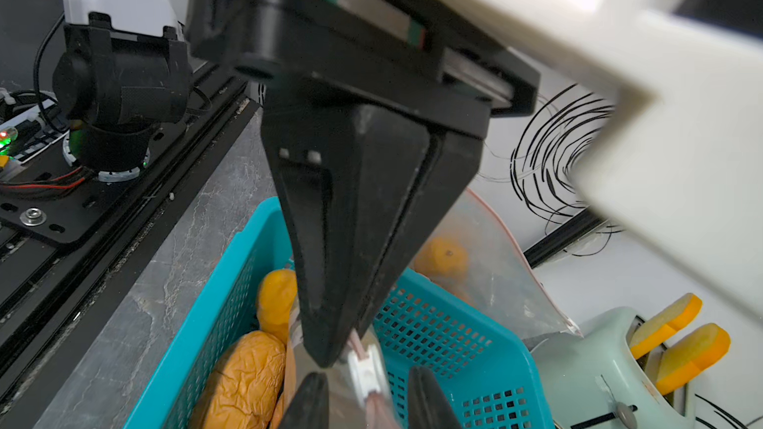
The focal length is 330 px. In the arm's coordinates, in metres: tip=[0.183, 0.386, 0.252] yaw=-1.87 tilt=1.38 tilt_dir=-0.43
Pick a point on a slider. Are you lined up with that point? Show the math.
Slider: pixel (366, 373)
Going straight down, the gripper lands at: (369, 385)
Error right in the picture ≈ -0.005 m
Error up in the picture ≈ -0.001 m
Picture right, in the arm's axes = (cos(yaw), sin(yaw)) = (cos(-1.87), sin(-1.87)) = (-0.295, -0.956)
Picture up, in the arm's axes = (-sin(yaw), cos(yaw)) = (0.956, -0.295)
Move = error right · picture right + error up · picture up = -0.005 · (-0.295, -0.956) + (-0.001) · (0.956, -0.295) = (0.001, 0.005) m
New position = tip + move = (0.183, 0.386) + (0.001, 0.005) = (0.184, 0.391) m
Length of the move = √(0.001² + 0.005²) = 0.005 m
Lined up (within 0.02 m)? 0.005 < 0.02, so yes
